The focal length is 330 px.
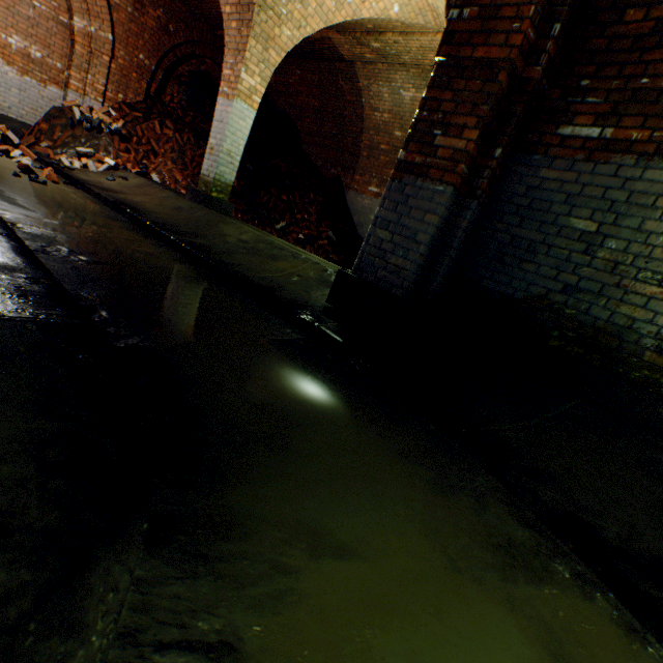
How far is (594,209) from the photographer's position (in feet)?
9.37

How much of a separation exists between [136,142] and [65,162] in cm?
187

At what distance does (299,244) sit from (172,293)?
21.0ft

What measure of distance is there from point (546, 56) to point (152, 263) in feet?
12.8

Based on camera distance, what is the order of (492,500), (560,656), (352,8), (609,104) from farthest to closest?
1. (352,8)
2. (609,104)
3. (492,500)
4. (560,656)

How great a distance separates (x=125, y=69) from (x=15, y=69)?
7.36 ft

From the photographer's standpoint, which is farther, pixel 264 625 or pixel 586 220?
pixel 586 220

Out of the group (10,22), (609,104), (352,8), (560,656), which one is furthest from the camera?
(10,22)

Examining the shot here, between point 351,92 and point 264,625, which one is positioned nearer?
point 264,625

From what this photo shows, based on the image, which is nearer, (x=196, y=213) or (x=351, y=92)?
(x=196, y=213)

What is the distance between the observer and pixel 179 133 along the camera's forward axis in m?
8.88

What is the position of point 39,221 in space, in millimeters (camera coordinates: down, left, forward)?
(-1021, 2699, 3068)

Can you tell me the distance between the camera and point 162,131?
8586 mm

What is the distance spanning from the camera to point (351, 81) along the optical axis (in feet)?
28.3

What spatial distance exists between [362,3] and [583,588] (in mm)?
7675

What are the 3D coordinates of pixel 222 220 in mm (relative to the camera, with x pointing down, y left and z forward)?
(-1819, 1785, 5414)

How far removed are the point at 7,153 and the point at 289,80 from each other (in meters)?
7.48

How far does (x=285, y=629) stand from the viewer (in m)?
0.79

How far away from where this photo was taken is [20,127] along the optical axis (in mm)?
7645

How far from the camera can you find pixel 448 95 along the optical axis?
2990mm

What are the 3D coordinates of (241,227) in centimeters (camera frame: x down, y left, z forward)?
(-164, 141, 522)

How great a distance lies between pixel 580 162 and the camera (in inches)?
116

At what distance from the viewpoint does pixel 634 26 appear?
8.72ft
